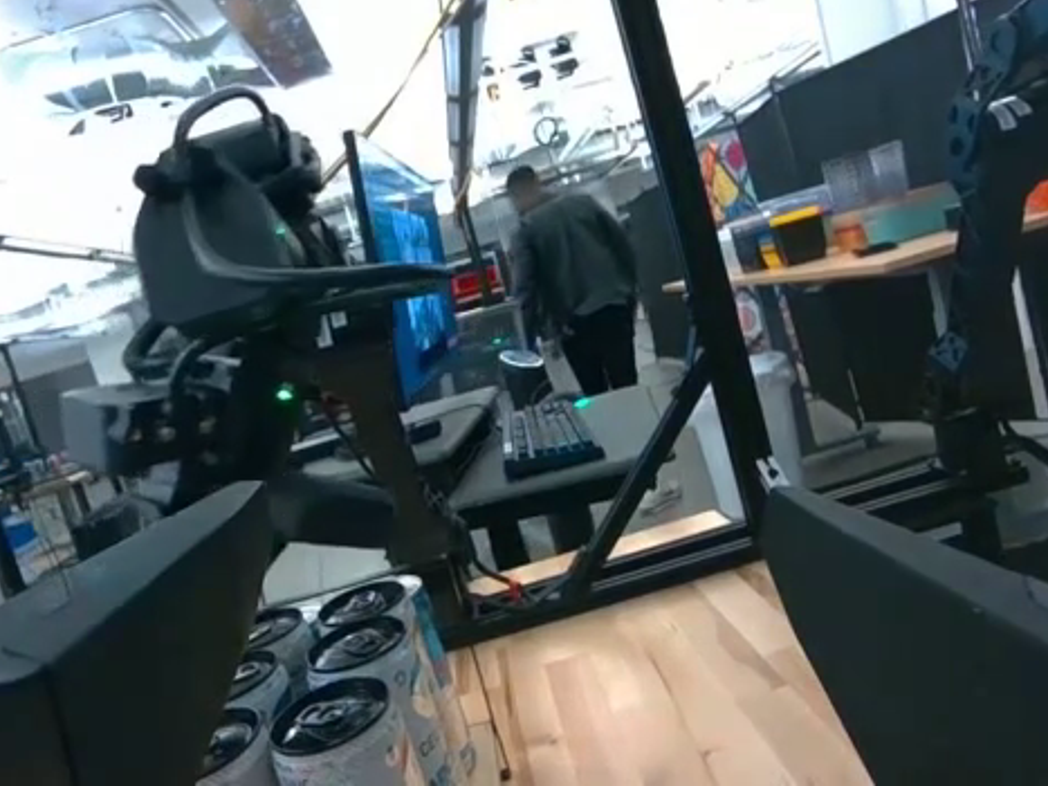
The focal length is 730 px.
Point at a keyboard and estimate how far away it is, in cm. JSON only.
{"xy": [548, 441], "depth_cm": 118.9}
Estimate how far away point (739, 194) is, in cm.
400.9
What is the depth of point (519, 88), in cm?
482.1
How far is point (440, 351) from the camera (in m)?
1.46
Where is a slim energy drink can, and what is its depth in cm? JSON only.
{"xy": [339, 733], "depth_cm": 30.5}
